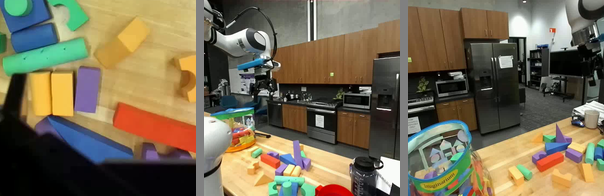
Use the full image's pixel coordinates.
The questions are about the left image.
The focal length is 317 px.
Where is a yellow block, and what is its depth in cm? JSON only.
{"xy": [62, 94], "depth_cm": 43.8}
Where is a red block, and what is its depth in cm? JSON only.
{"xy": [159, 128], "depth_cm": 42.9}
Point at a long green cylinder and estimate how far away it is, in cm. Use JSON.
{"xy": [46, 56], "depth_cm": 44.1}
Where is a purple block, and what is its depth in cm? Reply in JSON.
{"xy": [88, 89], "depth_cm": 43.7}
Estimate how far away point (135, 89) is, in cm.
45.3
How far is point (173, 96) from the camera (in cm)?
44.6
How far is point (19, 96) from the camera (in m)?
0.129
